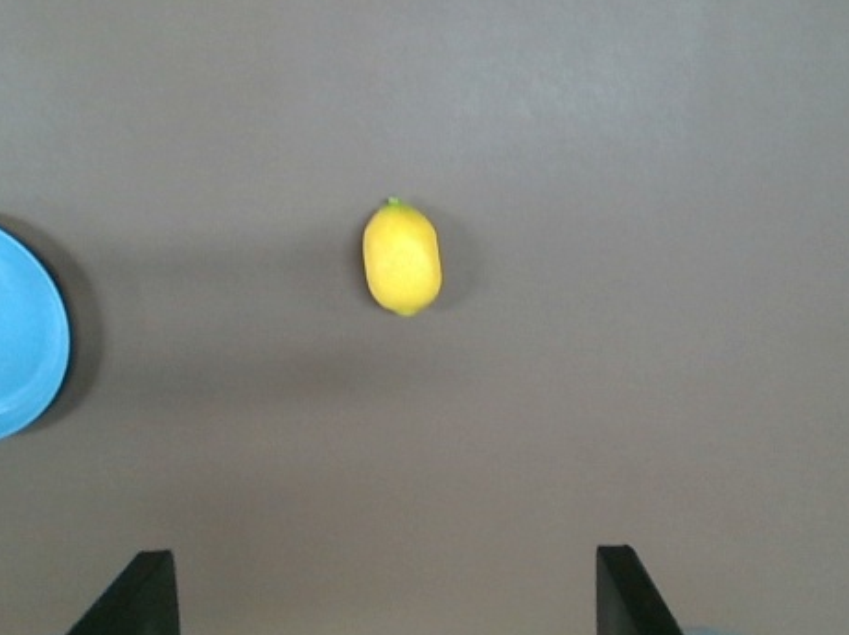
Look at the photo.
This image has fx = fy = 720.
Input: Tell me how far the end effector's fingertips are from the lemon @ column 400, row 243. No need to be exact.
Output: My estimate: 39 centimeters.
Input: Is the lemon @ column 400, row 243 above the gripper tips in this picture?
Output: Yes.
